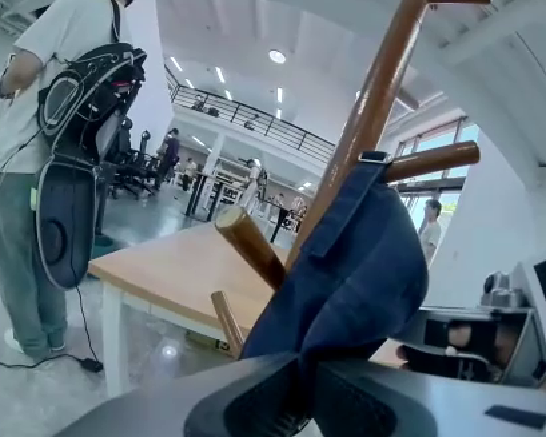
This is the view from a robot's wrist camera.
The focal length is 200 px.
If you measured from the camera, would the cap at (343, 269) or the spot at pixel (206, 277) be closer?
a) the cap at (343, 269)
b) the spot at pixel (206, 277)
=> a
How far away does the spot at pixel (139, 202) sit from the point where this was shot?
a) 9.9 feet
b) 7.0 feet
=> a
Depth estimate for the spot at pixel (143, 230), please.
a) 3.2 feet
b) 14.2 feet
c) 6.7 feet
=> c
Next, the distance between the spot at pixel (128, 165) and the cap at (343, 269).
a) 7.2 feet
b) 12.6 feet
=> b
Using depth, how far is the spot at pixel (371, 98) from the spot at pixel (139, 225)?
a) 8.4 feet
b) 26.4 feet
c) 14.8 feet
=> a
Of the two, the spot at pixel (128, 165) and the spot at pixel (371, 98), which one is farther back?
a) the spot at pixel (371, 98)
b) the spot at pixel (128, 165)
=> b
the spot at pixel (150, 211) further from lens than the spot at pixel (139, 225)
a) Yes
b) No
=> a
